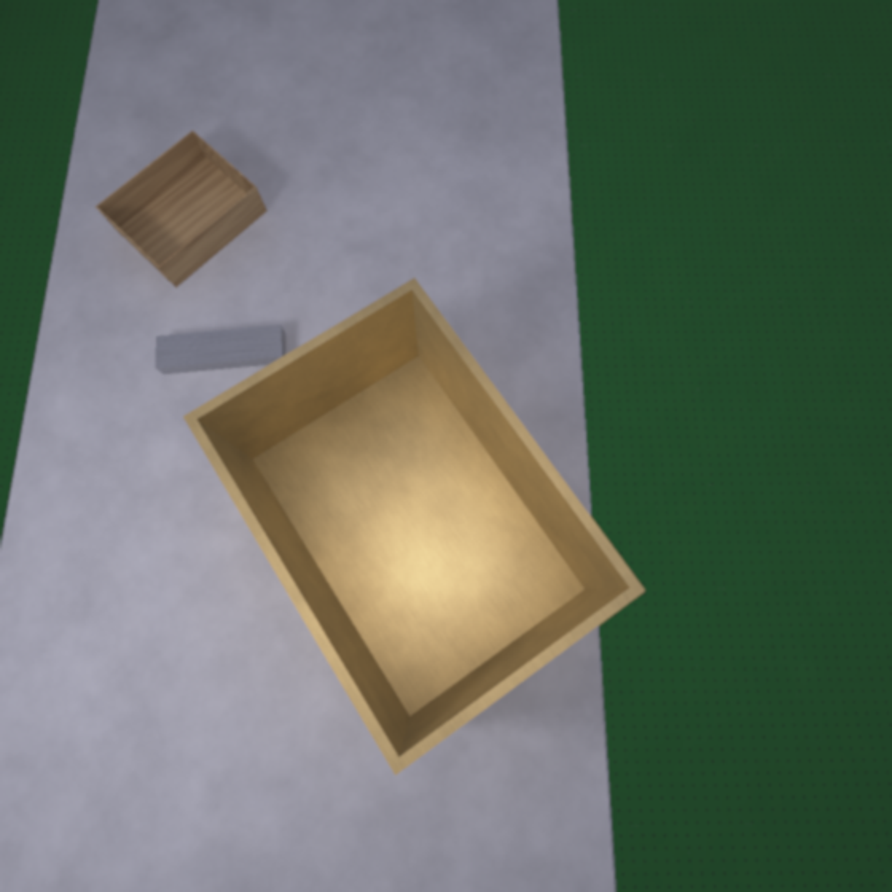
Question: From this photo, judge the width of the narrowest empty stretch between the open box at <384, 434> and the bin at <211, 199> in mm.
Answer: approximately 190 millimeters

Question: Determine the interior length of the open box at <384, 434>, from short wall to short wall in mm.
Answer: approximately 260 millimeters

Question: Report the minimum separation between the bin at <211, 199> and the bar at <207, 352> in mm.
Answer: approximately 58 millimeters

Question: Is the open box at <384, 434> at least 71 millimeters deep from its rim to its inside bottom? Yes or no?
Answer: yes

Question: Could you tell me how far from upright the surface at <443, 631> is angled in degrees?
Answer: approximately 90 deg

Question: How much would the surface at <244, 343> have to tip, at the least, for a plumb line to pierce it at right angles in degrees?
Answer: approximately 0 deg

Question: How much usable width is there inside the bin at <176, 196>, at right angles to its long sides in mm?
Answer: approximately 92 millimeters

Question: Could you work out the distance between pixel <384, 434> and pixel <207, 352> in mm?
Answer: approximately 183 millimeters

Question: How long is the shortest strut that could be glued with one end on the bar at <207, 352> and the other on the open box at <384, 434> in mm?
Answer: approximately 60 millimeters

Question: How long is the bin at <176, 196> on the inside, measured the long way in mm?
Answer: approximately 119 millimeters

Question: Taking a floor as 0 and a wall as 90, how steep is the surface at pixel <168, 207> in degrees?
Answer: approximately 0 deg

